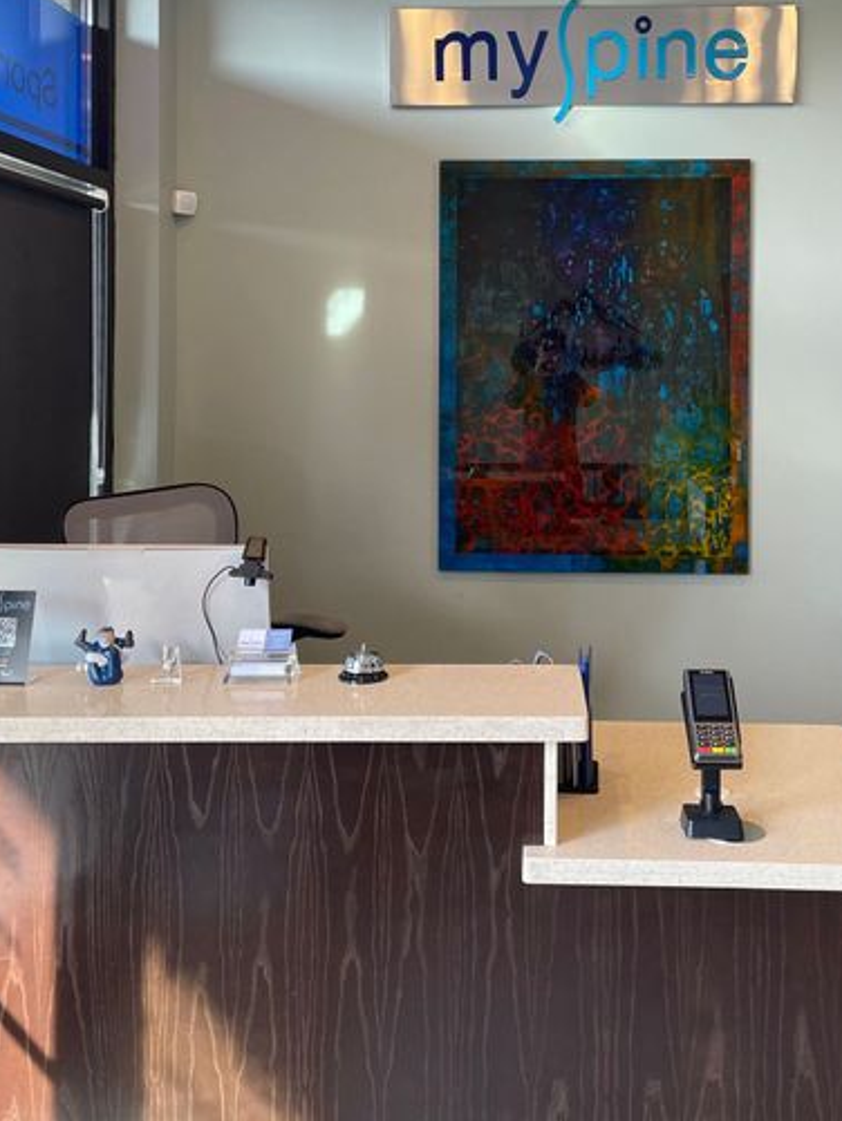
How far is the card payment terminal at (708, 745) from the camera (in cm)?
204.3
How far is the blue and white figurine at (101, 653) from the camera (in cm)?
218.0
